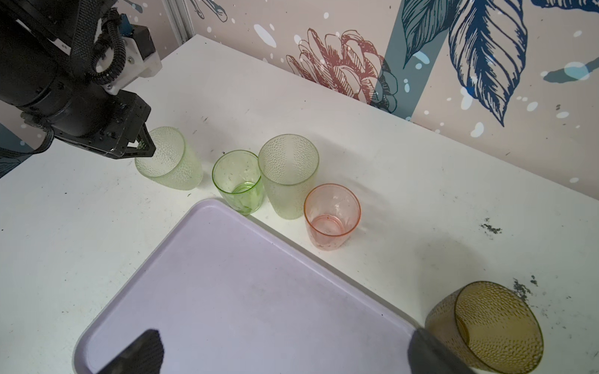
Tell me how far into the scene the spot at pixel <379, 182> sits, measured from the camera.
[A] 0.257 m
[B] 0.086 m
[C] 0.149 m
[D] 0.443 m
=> [D]
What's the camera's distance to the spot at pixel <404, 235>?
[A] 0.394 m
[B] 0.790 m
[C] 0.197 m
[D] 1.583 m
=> [A]
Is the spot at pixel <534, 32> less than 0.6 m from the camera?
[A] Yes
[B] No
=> [A]
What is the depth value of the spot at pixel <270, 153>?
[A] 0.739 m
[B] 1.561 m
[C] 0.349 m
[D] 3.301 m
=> [C]
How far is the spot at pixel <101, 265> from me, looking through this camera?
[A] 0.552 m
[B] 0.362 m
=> [B]
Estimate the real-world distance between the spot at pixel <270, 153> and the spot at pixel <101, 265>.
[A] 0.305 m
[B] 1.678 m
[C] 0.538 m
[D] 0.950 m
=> [A]
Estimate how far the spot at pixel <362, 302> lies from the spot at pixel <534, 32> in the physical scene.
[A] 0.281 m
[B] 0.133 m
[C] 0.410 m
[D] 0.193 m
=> [C]
